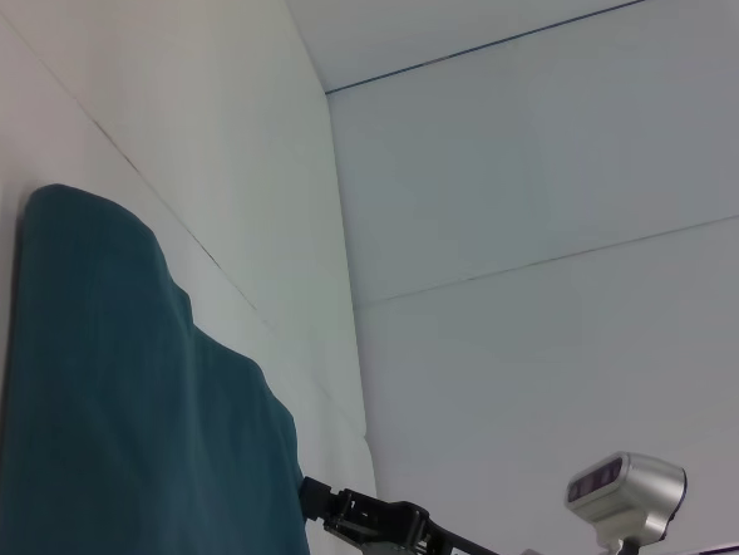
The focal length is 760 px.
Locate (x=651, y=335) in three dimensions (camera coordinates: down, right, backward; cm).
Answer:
(6.9, 33.1, -91.2)

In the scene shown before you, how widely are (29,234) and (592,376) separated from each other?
723 mm

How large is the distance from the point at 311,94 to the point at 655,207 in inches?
19.47

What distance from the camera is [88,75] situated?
433 millimetres

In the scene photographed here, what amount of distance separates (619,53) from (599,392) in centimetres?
51.1

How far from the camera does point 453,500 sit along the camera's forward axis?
2.920 ft

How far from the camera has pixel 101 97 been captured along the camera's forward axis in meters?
0.441

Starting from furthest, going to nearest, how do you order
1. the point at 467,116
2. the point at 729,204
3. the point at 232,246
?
the point at 467,116 → the point at 729,204 → the point at 232,246

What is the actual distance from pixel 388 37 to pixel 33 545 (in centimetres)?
100.9

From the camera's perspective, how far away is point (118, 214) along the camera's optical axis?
1.128 feet

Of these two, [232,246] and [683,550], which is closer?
[232,246]

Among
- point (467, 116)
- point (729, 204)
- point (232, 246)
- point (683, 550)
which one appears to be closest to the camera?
point (232, 246)

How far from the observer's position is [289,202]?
826 mm

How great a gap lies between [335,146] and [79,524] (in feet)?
3.151

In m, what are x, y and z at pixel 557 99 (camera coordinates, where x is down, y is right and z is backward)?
(-0.253, 0.268, -1.107)

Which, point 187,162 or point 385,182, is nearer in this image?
point 187,162

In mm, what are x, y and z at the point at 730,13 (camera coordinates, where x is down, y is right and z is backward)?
(-370, 505, -1097)

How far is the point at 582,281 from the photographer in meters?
0.966

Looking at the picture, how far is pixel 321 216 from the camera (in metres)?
0.981

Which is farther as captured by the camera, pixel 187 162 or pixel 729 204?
pixel 729 204

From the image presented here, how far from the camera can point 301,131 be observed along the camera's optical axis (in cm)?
98.2

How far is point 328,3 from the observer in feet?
3.566

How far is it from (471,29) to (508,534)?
0.727 m
